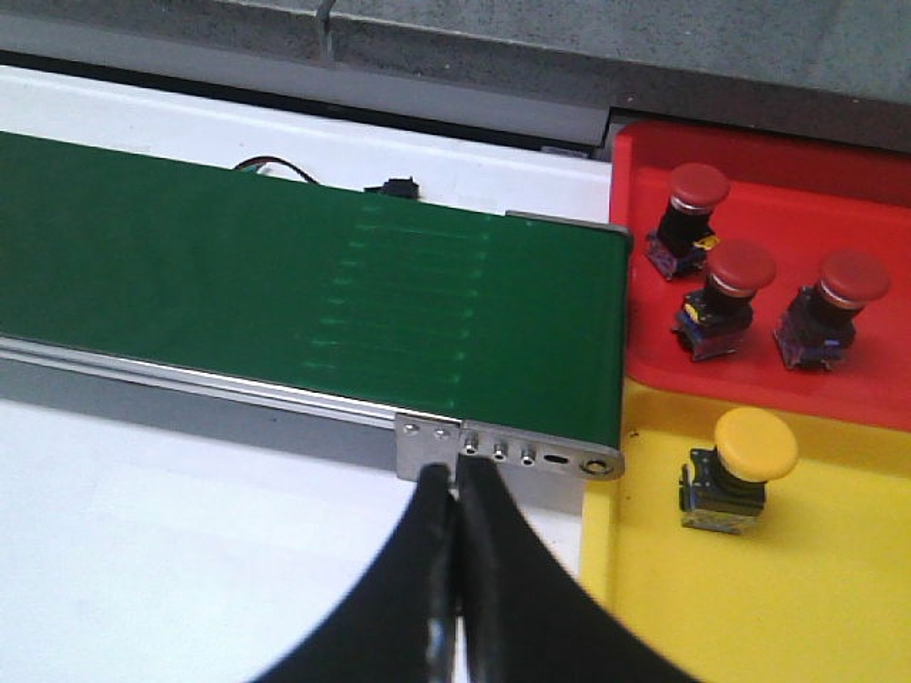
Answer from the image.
[request] to point at the yellow tray at [802, 598] how must the gripper move in left right and up down
1. 176 mm right / 189 mm up
2. 176 mm left / 189 mm down
3. 176 mm right / 189 mm down
4. 176 mm left / 189 mm up
[reply] 3
[request] How far should I advance the hand so its fingertips are level with the red button at [701, 185]?
1. 205 mm
2. 350 mm
3. 121 mm
4. 597 mm
[reply] 2
[request] If the gripper were to line up with the yellow button at [757, 447], would it shift left or right?
1. left
2. right
[reply] 2
[request] Is the red button at [701, 185] on the left or right of the gripper as seen in the photo?
1. right
2. left
[reply] 1
[request] Please tell me the depth of the yellow button at [757, 447] as seen from the camera.
1. 1346 mm
2. 330 mm
3. 2717 mm
4. 667 mm
[reply] 2
